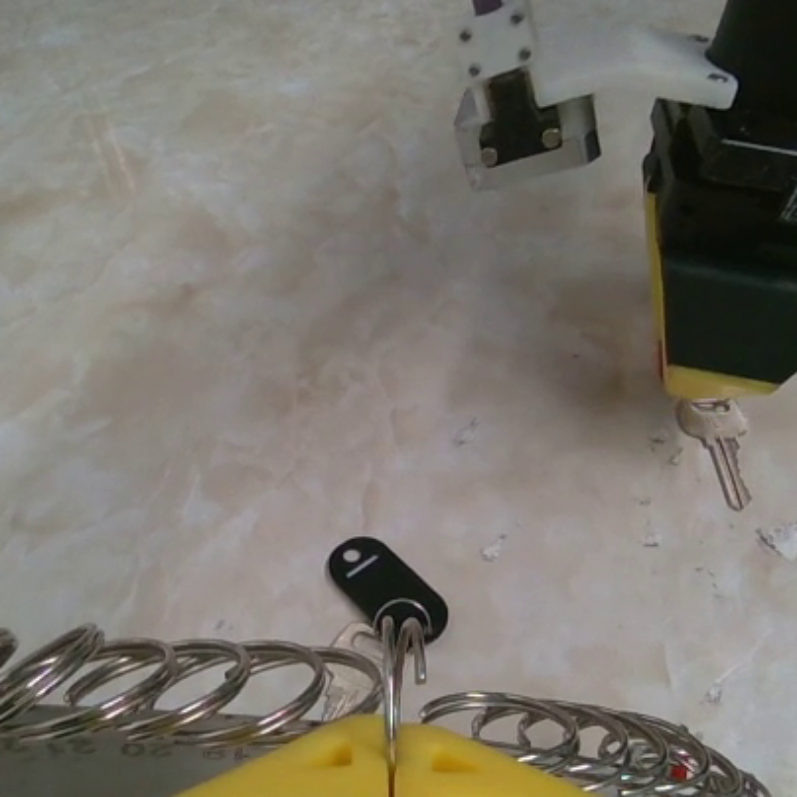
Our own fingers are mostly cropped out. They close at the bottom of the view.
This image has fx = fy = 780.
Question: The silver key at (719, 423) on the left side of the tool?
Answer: no

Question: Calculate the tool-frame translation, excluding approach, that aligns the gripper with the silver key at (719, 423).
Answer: right: 12.1 cm, then down: 3.5 cm

